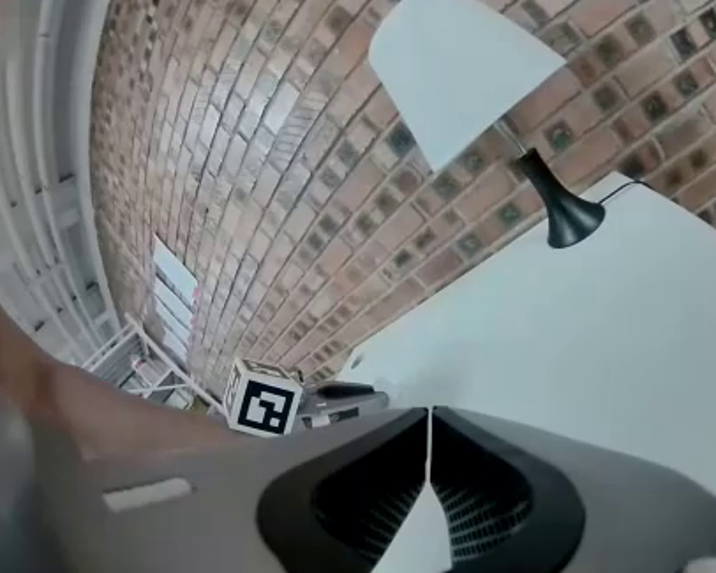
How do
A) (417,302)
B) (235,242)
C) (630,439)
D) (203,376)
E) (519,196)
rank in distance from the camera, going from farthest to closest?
(203,376) > (235,242) > (417,302) > (519,196) > (630,439)

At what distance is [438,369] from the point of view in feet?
1.187

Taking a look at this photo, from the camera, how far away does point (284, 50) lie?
446mm

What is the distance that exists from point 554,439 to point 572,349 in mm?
175

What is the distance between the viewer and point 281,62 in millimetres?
464

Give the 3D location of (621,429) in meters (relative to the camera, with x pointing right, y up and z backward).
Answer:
(0.161, -0.097, -0.105)

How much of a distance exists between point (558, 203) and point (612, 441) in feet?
0.998

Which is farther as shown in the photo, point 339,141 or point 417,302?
point 417,302

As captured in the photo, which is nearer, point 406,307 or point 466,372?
point 466,372

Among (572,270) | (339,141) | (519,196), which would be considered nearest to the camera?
(572,270)

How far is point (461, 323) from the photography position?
1.314ft

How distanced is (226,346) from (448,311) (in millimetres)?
1208

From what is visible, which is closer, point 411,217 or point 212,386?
point 411,217

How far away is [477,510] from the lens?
0.225ft

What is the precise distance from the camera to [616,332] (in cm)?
15.2

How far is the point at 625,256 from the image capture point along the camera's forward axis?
186 millimetres

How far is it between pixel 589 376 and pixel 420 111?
31.7 cm

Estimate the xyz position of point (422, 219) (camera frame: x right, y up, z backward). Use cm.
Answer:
(12.6, 13.6, -51.6)

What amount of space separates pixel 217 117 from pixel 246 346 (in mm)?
921

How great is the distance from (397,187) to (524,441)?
1.648 ft

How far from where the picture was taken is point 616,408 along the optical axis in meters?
0.118

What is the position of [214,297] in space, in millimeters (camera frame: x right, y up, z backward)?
(-594, -44, -1093)

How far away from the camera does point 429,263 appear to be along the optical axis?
56.6cm
